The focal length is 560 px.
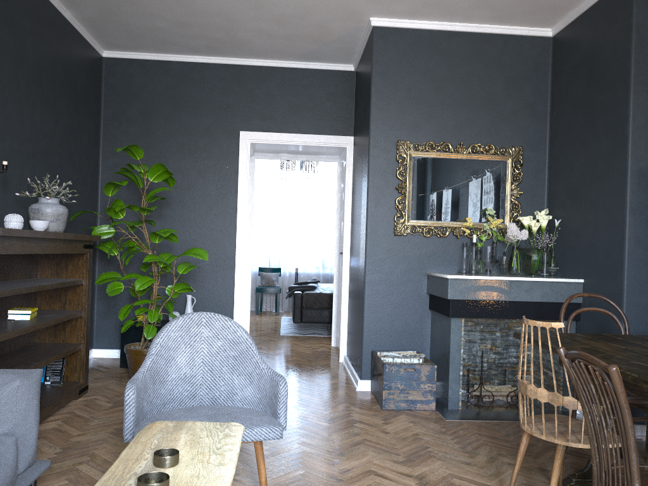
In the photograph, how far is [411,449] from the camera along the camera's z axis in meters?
3.18

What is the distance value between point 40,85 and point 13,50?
0.43 m

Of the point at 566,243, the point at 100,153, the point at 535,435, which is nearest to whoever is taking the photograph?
the point at 535,435

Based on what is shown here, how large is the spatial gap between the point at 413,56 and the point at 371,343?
237 centimetres

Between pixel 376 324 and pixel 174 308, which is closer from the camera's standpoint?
pixel 376 324

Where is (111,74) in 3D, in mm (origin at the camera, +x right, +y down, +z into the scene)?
(-2088, -1746, 5517)

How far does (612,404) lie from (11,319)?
11.0ft

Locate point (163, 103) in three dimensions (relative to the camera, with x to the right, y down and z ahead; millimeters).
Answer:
(-1587, -1469, 5551)

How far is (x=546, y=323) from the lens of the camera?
2.31 m

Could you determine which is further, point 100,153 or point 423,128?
point 100,153

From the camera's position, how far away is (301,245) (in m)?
10.2

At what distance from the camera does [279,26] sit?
475 centimetres

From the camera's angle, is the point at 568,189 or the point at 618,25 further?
the point at 568,189

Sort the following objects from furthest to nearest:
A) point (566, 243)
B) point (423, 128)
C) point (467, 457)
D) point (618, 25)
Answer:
point (423, 128)
point (566, 243)
point (618, 25)
point (467, 457)

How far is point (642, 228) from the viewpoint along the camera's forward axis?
3.56 meters

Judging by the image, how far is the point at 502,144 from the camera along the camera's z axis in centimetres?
462

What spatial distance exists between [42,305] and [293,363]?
236 cm

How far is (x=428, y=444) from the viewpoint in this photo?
3.28m

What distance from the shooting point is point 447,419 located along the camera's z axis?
3.79 metres

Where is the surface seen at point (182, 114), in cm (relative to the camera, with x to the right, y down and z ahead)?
(-140, -136, 557)

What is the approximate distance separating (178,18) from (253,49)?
85cm

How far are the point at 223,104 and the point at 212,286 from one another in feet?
5.99

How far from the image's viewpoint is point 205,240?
5.58 metres
